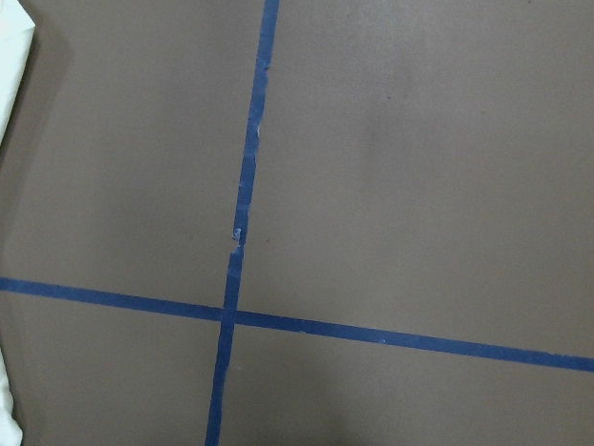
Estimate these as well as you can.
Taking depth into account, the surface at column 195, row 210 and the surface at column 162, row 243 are 1.3 in apart.
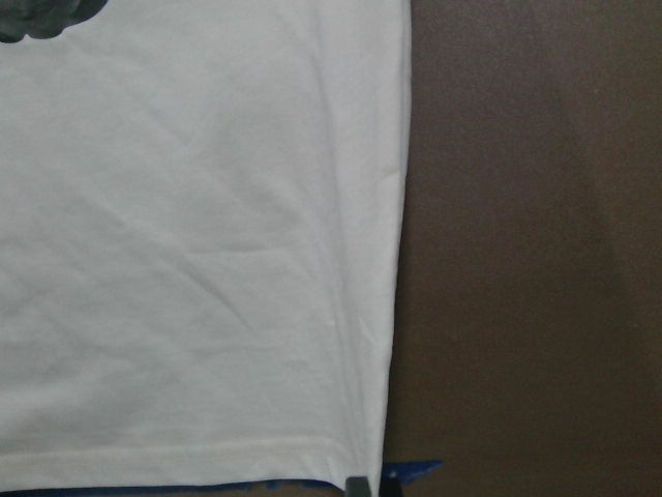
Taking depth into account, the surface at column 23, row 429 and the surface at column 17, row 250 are 3.9 in apart.
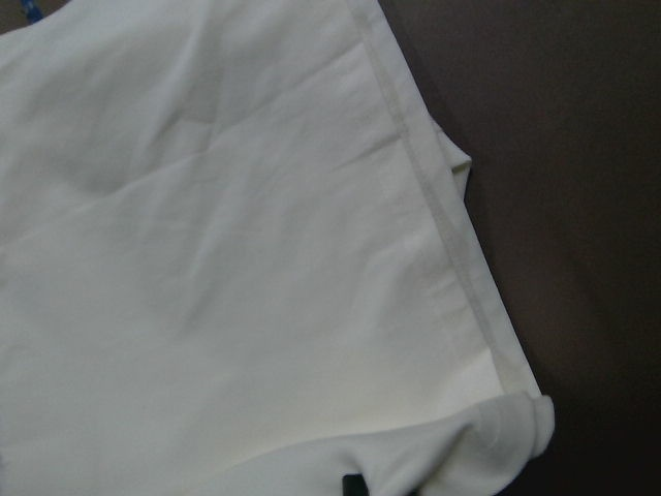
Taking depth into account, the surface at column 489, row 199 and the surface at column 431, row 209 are 1.2 in apart.
